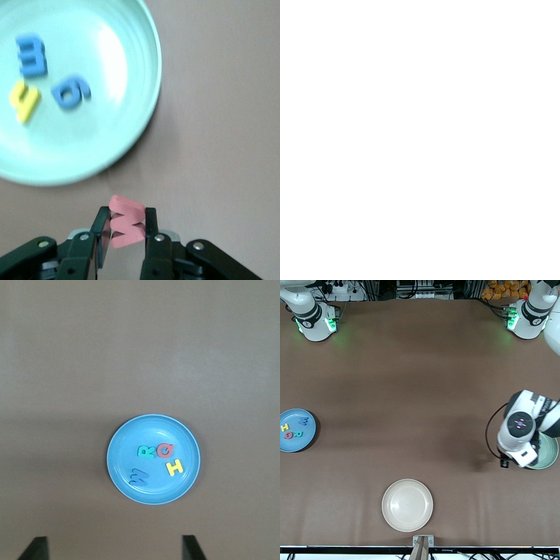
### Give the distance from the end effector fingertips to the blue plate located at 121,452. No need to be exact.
17in from the fingertips.

